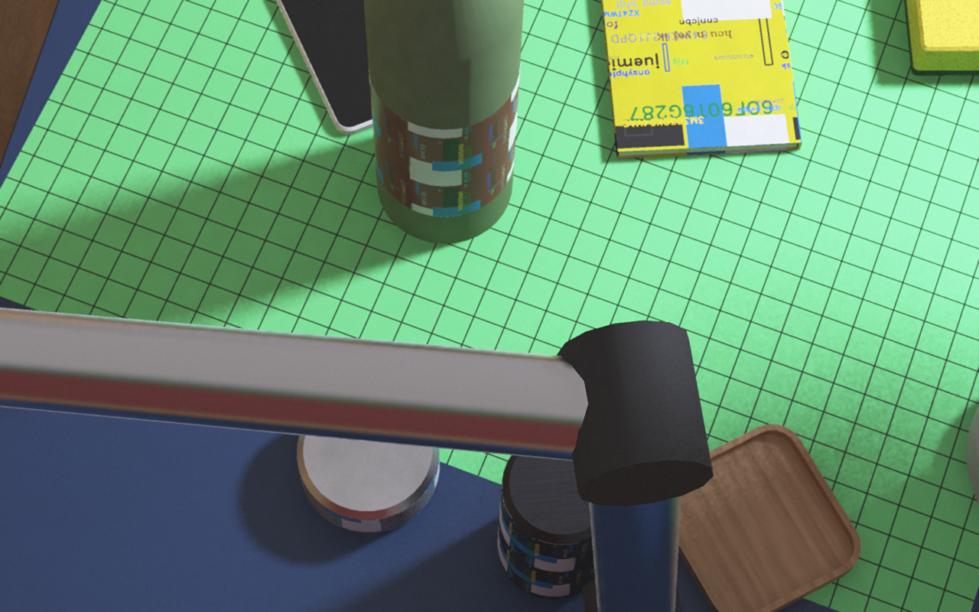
From this vantage point, how far off is the can at 544,528? around 1.15 metres
From this vantage point, how far off is the tray at 764,525? around 1.27 metres
From this vantage point, how far off is the point at 505,117? around 1.23 metres
From this vantage point, how far off is the point at 115,421? around 1.29 metres
From this vantage point, how far off is the point at 26,310? around 0.86 metres
From this vantage point, how far off is the point at 565,472? around 1.16 metres
